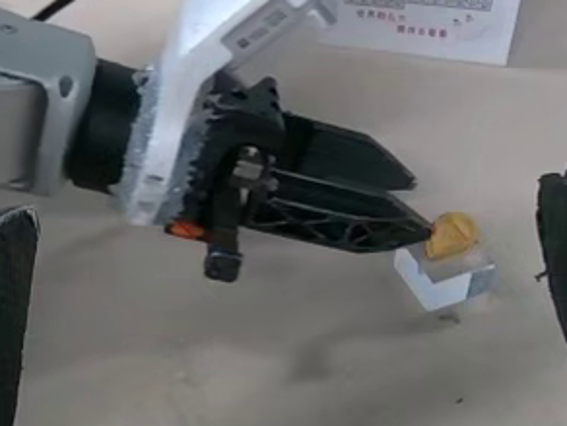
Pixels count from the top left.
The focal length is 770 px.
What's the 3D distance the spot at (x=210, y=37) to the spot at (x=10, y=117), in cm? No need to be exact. roughly 7 cm
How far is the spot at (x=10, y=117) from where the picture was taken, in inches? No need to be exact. Close to 9 in.
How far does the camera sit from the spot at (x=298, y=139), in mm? Roughly 287 mm from the viewpoint.
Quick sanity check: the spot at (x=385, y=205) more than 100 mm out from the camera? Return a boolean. true
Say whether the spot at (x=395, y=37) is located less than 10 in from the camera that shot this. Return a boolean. false
